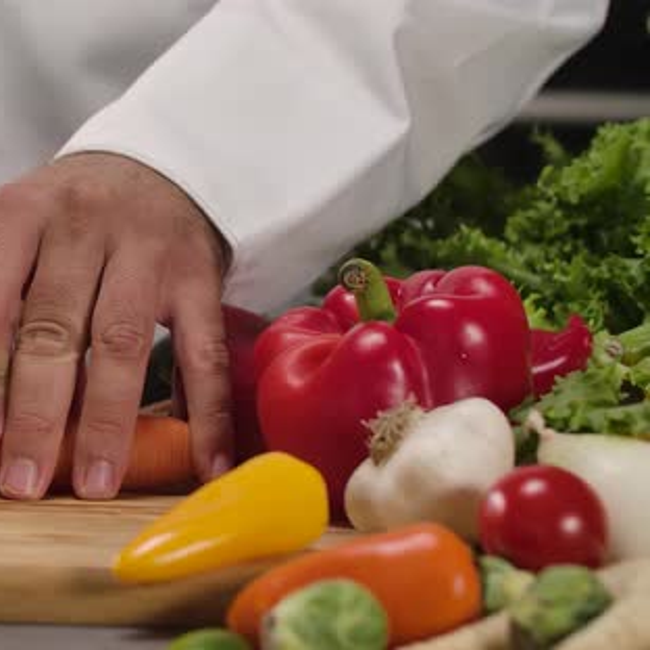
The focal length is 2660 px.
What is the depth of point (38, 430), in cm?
104.3
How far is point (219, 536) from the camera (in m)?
0.91
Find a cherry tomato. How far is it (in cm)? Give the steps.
Pixel: (544, 519)
Endpoints: (480, 509), (607, 532)
Size in the image = sqrt((607 - 480)^2 + (532 - 509)^2) = 129 px
Actual size ≈ 4.2 cm
Distance = focal length * actual size / size in the image = 2660 * 4.2 / 129 = 86.6 cm
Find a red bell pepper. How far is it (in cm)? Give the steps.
Pixel: (386, 359)
Endpoints: (259, 411), (521, 305)
Size in the image = sqrt((521 - 259)^2 + (411 - 305)^2) = 283 px
Actual size ≈ 10.9 cm
Distance = focal length * actual size / size in the image = 2660 * 10.9 / 283 = 102.5 cm
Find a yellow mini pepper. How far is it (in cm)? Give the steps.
Pixel: (232, 521)
Endpoints: (113, 569), (323, 484)
Size in the image = sqrt((323 - 113)^2 + (569 - 484)^2) = 227 px
Actual size ≈ 7.8 cm
Distance = focal length * actual size / size in the image = 2660 * 7.8 / 227 = 91.4 cm
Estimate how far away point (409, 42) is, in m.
1.18
